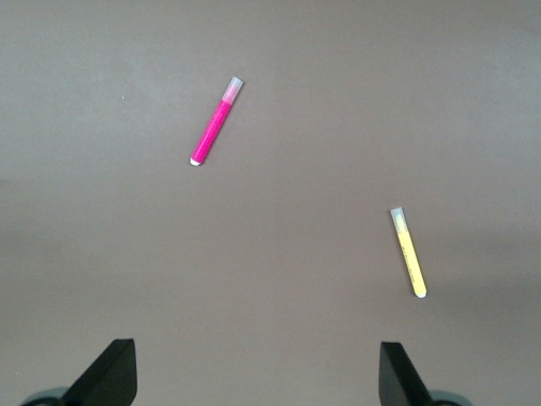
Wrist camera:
Measured from the camera, pixel (422, 85) is 54.2 cm away.
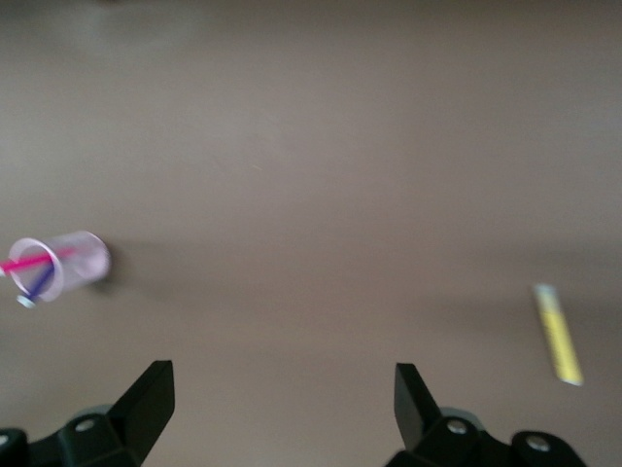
Measured from the camera, pixel (363, 27) is 48.1 cm away.
